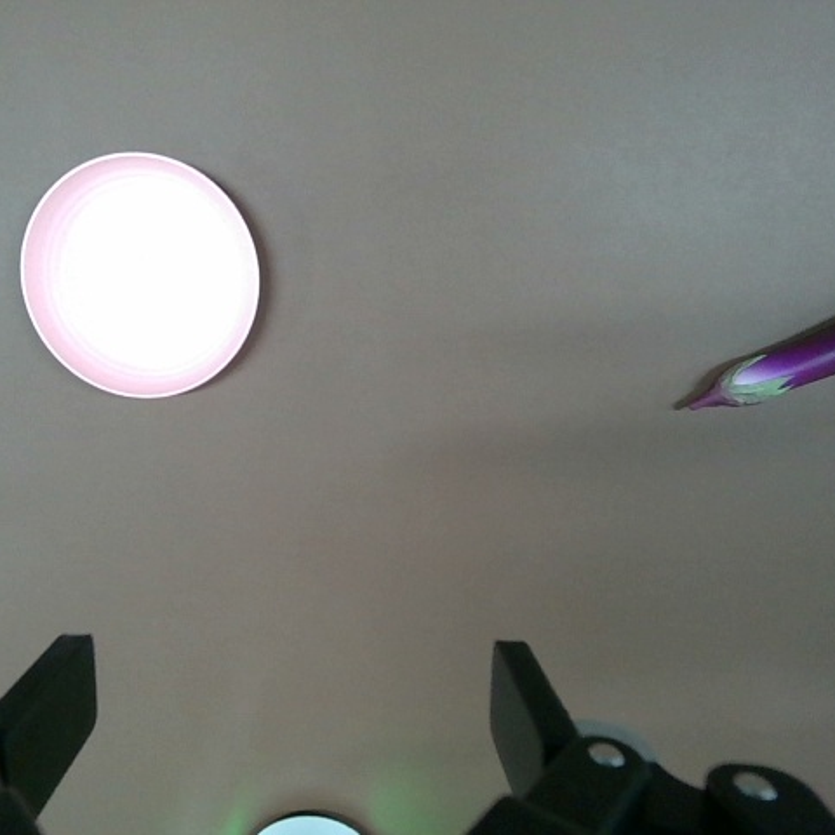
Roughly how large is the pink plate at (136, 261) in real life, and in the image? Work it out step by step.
Real span ~ 19.7 cm
Opposite edges: (140, 153), (140, 395)
Span in pixels = 395 - 153 = 242 px
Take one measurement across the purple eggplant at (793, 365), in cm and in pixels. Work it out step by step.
Real span ~ 3.5 cm
Opposite edges: (785, 345), (802, 385)
Span in pixels = sqrt((802 - 785)**2 + (385 - 345)**2) = 43 px
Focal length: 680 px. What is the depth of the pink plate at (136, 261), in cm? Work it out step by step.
Depth = focal length * real span / span in pixels = 680 * 19.7 / 242 = 55.4 cm
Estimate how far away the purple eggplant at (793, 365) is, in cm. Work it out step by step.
Depth = focal length * real span / span in pixels = 680 * 3.5 / 43 = 55.3 cm
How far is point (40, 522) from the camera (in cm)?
62.8
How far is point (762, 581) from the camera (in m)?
0.627
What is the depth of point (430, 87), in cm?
53.8
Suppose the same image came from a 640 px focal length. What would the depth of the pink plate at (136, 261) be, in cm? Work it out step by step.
Depth = focal length * real span / span in pixels = 640 * 19.7 / 242 = 52.1 cm
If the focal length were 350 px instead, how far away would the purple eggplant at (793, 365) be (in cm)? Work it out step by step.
Depth = focal length * real span / span in pixels = 350 * 3.5 / 43 = 28.5 cm
